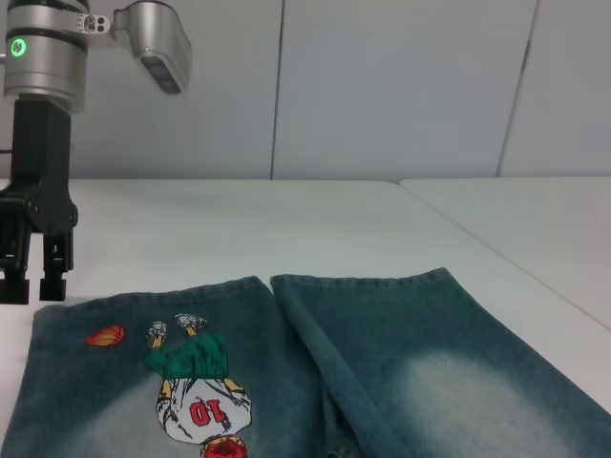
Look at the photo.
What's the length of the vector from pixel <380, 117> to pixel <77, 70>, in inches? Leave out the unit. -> 20.4
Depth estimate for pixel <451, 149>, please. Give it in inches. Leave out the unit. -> 36.9
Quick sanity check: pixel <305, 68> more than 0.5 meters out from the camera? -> Yes.
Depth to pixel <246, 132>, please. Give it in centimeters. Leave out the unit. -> 82.6
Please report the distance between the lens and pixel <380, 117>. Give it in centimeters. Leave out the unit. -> 87.6
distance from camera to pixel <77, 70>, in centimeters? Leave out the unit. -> 44.3
